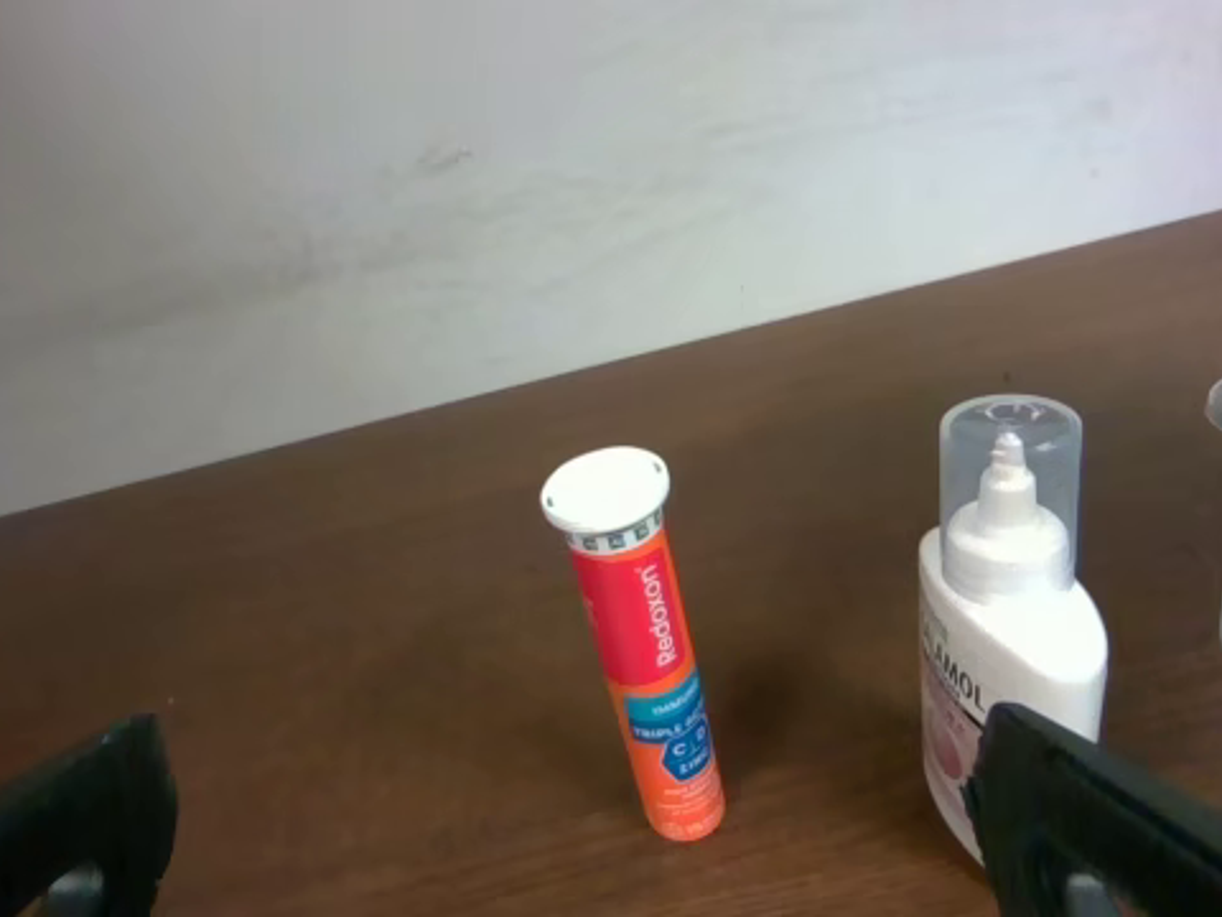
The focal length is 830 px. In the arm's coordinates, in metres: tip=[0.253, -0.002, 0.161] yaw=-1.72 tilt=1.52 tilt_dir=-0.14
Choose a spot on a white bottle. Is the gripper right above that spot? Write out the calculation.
White bottle: at (1011, 635)
Where the gripper would land: below the picture
Offset right in the picture ≈ 0.089 m
Offset up in the picture ≈ 0.087 m
Picture right, in the arm's axes = (cos(yaw), sin(yaw)) = (cos(-1.72), sin(-1.72)) = (-0.149, -0.989)
Picture up, in the arm's axes = (-sin(yaw), cos(yaw)) = (0.989, -0.149)
Move = offset right × picture right + offset up × picture up = 0.089 × (-0.149, -0.989) + 0.087 × (0.989, -0.149) = (0.073, -0.101) m
New position = tip + move = (0.253, -0.002) + (0.073, -0.101) = (0.326, -0.103) m
Distance to move = √(0.073² + (-0.101)²) = 0.125 m
Lined up (within 0.02 m)? 0.125 ≥ 0.02, so no
